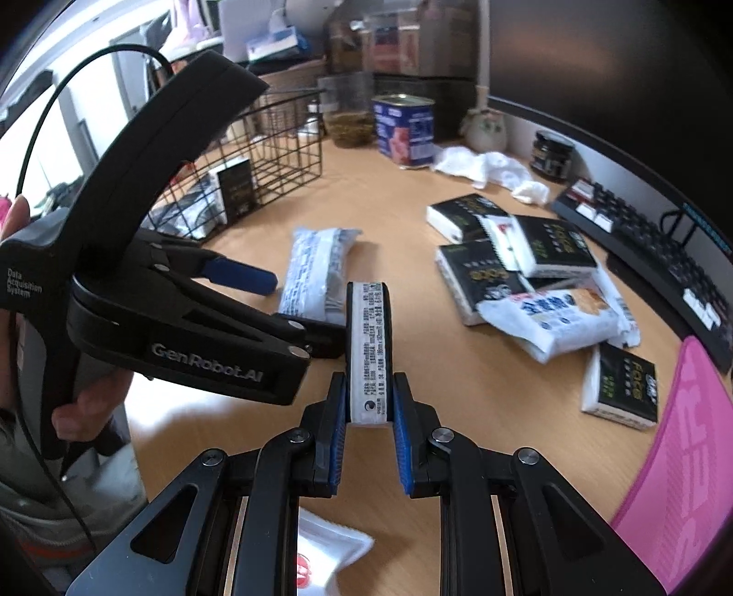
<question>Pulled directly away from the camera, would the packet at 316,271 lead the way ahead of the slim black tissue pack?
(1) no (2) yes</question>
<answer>(2)</answer>
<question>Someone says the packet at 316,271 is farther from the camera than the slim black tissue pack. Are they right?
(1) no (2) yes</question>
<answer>(2)</answer>
